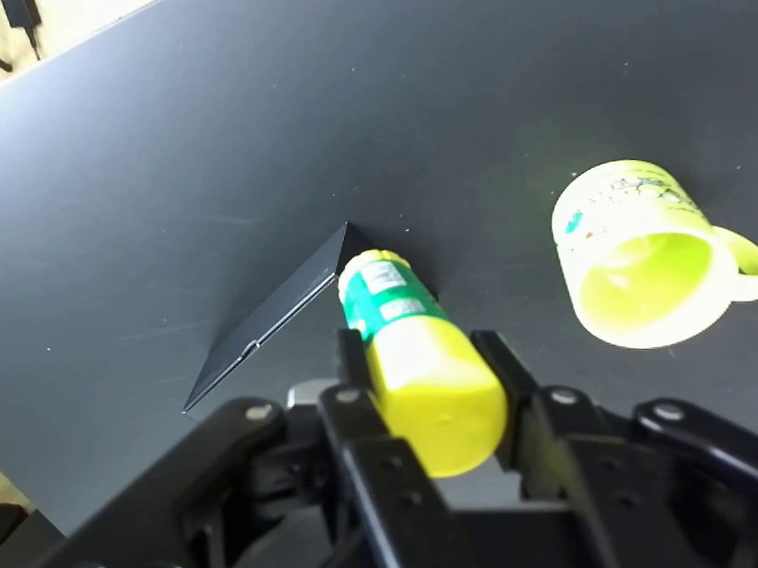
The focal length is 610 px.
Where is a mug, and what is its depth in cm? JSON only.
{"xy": [625, 221], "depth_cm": 35.0}
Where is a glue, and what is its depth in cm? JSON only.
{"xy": [421, 360], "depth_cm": 14.4}
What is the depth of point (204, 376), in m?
0.545
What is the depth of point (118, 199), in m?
0.500
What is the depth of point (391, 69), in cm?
40.2
